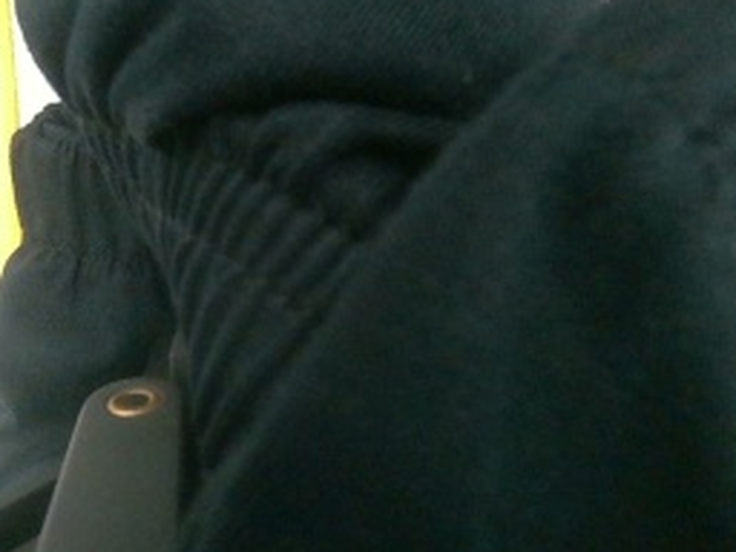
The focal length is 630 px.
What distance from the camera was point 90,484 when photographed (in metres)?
0.069

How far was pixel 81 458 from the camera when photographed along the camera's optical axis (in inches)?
2.85

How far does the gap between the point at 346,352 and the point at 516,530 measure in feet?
0.074

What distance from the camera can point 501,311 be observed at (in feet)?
0.210

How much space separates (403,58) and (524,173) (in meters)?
0.022

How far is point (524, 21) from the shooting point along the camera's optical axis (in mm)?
80

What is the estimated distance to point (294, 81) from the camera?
0.257ft

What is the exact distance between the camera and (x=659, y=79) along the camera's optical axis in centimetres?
7.1

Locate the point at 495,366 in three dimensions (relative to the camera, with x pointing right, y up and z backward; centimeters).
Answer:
(1.2, -0.9, -6.3)

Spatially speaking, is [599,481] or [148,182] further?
[148,182]

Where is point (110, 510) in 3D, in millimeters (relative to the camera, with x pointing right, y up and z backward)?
(-28, -26, -66)

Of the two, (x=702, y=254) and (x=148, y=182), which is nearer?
(x=702, y=254)

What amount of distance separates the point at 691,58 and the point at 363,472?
0.187 ft

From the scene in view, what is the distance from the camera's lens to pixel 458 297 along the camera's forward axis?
0.064 meters

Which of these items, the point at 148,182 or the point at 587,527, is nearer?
the point at 587,527

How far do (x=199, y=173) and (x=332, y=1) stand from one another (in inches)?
1.11

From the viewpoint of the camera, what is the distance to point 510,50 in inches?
3.13
